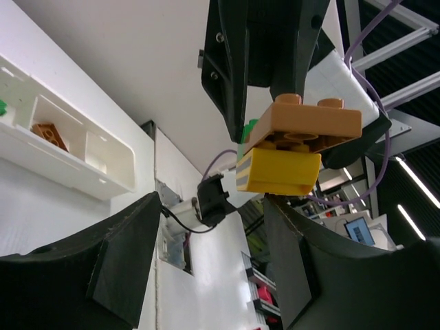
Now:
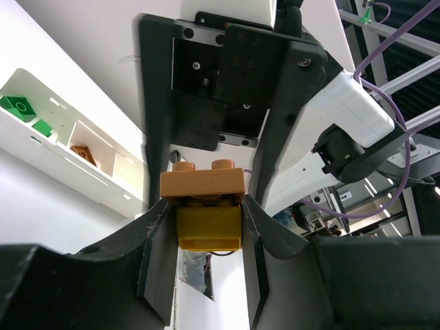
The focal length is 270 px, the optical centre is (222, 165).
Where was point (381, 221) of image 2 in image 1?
[344, 183]
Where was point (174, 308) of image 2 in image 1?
[155, 288]
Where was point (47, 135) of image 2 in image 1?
[1, 114]
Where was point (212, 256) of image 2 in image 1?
[191, 233]
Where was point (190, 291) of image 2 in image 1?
[171, 270]
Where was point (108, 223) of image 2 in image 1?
[82, 208]
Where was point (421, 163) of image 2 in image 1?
[394, 139]
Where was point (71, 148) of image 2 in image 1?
[34, 127]
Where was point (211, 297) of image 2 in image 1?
[190, 272]
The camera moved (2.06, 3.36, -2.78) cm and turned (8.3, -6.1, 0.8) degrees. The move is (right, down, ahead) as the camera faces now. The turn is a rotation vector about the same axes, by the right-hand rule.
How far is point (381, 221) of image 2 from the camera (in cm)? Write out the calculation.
Same point in image 1: (344, 183)
Lens distortion: small
Corrected for the turn = (344, 183) rotated by (-8.3, 6.1, -0.8) degrees = (384, 223)
Shift in x = 384 - 381 = 3 px, too small to triangulate
Depth by eye ≈ 507.5 cm
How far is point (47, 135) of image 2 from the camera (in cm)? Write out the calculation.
Same point in image 1: (1, 114)
Lens distortion: small
Corrected for the turn = (1, 114) rotated by (-8.3, 6.1, -0.8) degrees = (48, 159)
Shift in y = 159 - 135 = 24 px
Pixels from centre = 159 - 165 = -6 px
Depth = (focal length * move down - pixels from centre * move ahead) / shift = (270 * 3.36 - (-6) * (-2.78)) / 24 = (907.2 - 16.68) / 24 = 890.52 / 24 = 37.1 cm
